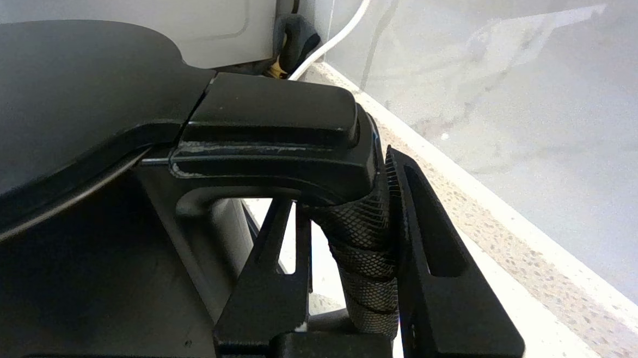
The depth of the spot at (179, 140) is 8.9 centimetres.
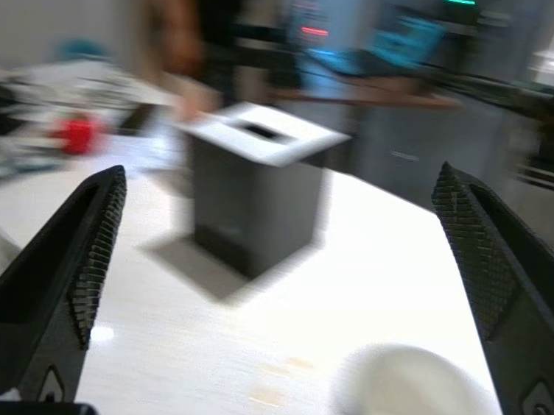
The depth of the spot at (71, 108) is 100.5 centimetres.
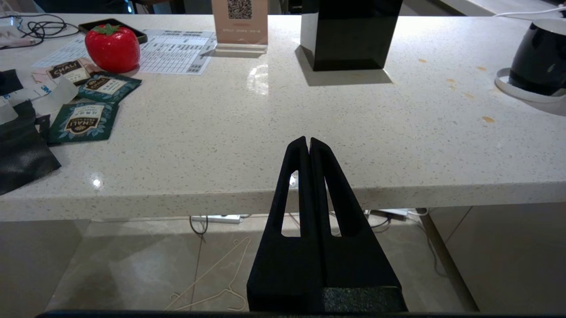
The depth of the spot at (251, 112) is 41.5 centimetres.
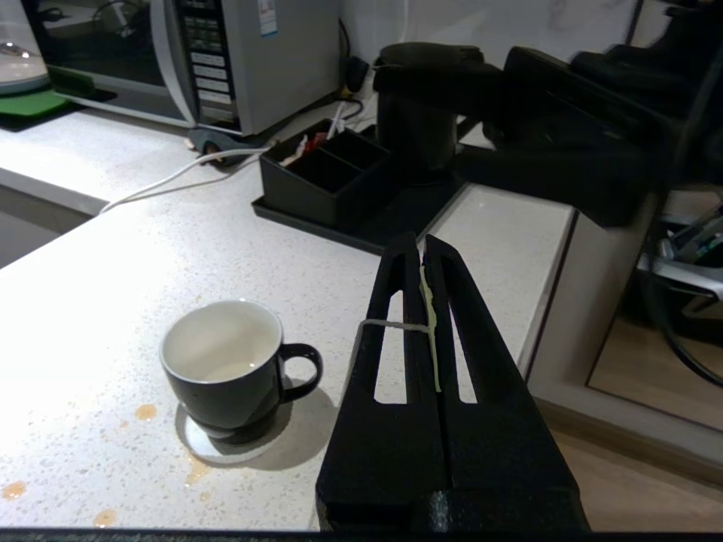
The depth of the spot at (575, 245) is 99.3 centimetres.
